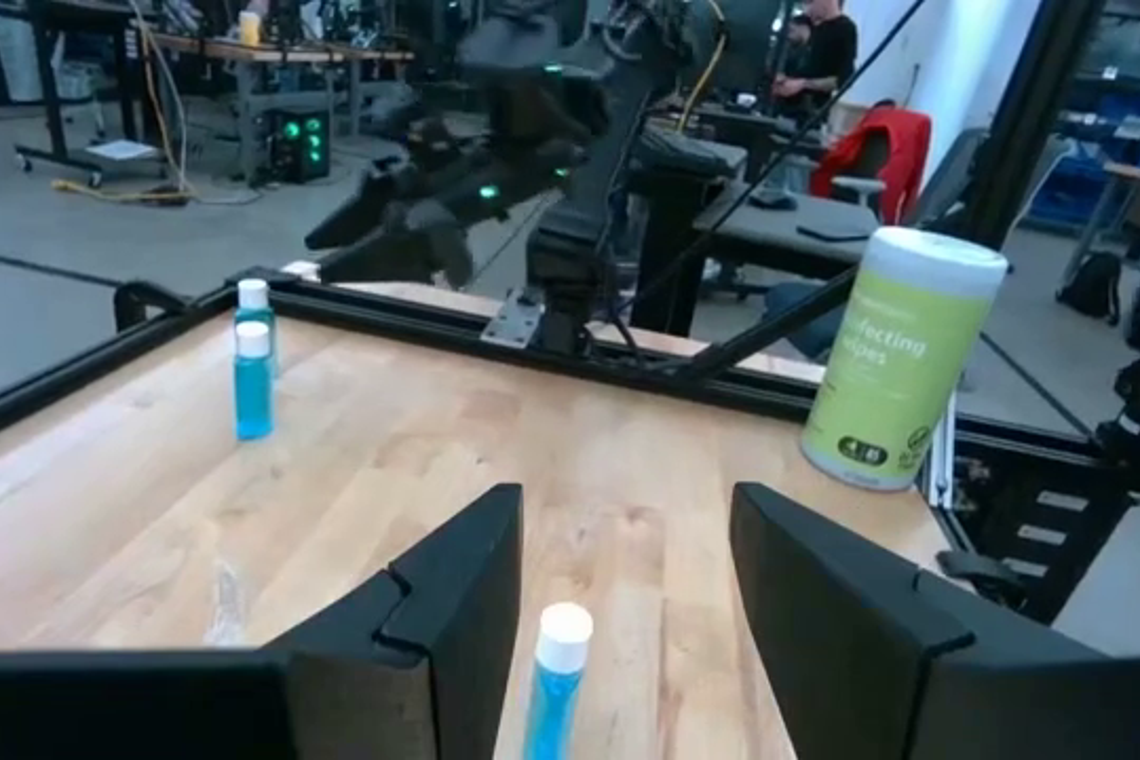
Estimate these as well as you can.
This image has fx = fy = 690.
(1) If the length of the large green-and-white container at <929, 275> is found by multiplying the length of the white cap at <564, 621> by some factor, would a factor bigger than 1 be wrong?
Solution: no
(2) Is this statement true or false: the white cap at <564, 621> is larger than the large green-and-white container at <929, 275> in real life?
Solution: false
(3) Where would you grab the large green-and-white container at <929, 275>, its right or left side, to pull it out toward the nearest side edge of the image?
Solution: right
